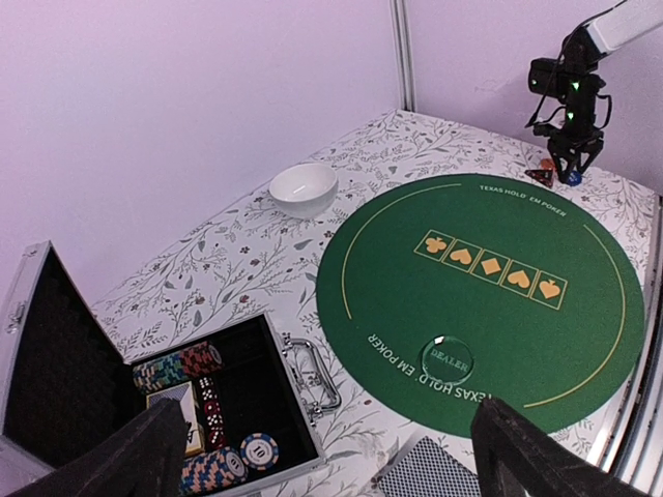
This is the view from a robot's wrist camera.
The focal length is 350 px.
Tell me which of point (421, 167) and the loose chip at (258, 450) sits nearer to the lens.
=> Going with the loose chip at (258, 450).
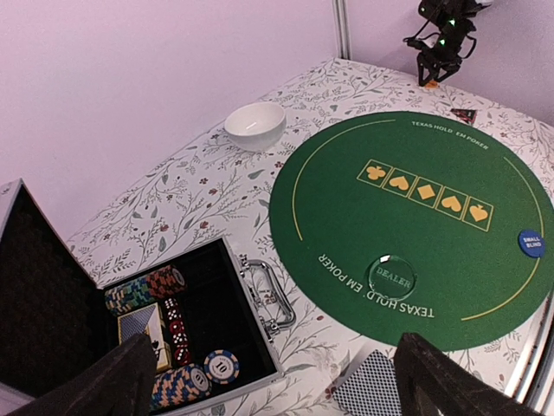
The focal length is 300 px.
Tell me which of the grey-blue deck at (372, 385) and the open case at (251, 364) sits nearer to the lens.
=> Going with the grey-blue deck.
